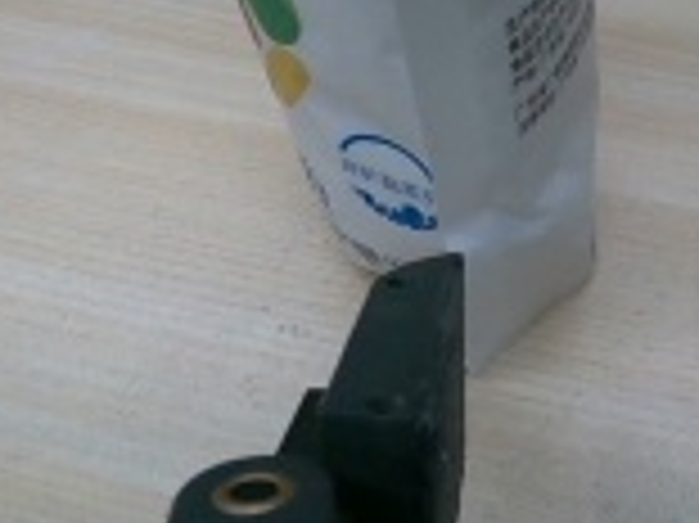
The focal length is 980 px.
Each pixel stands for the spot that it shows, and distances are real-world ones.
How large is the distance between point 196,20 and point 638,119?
0.354ft

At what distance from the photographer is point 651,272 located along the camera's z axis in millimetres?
175

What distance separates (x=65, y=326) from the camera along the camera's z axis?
0.190 meters

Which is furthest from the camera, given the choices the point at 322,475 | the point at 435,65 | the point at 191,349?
the point at 191,349

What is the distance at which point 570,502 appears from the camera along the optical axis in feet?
0.493

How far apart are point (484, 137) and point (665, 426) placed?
0.062 metres

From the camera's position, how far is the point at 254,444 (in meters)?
0.167

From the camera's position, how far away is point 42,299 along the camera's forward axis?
0.641ft

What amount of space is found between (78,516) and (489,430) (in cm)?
6.6

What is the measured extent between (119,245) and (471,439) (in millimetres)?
82

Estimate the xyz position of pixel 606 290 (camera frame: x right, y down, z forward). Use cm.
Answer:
(4.7, 0.5, 17.4)

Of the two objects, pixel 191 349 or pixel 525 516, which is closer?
pixel 525 516

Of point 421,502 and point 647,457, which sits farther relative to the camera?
point 647,457

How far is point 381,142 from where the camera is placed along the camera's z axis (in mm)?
136

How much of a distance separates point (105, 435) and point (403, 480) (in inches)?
4.41

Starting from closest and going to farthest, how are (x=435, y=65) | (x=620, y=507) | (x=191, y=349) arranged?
(x=435, y=65) < (x=620, y=507) < (x=191, y=349)

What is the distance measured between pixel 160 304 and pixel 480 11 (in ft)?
0.322

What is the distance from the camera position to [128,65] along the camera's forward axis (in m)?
0.235

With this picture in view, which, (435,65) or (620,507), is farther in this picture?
(620,507)

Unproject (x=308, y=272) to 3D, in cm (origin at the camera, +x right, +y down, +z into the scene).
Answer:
(-0.7, 0.2, 18.9)

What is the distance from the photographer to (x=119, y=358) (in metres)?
0.183

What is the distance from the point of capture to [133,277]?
0.639 ft

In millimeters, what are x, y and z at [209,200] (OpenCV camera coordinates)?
(-27, -12, 204)
